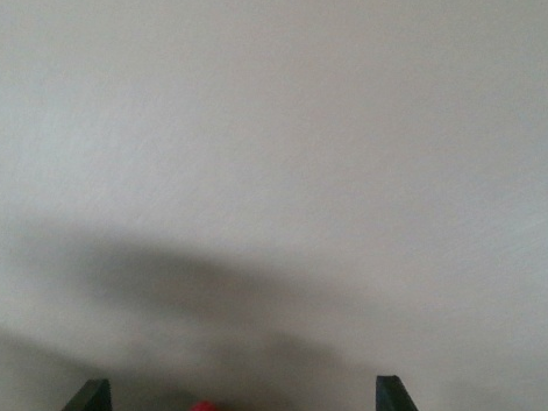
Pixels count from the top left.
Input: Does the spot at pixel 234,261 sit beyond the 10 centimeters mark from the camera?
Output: Yes
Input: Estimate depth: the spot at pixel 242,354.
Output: 21.2 centimeters, roughly.
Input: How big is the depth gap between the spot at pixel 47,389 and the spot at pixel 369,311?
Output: Roughly 3.2 centimeters farther from the camera.
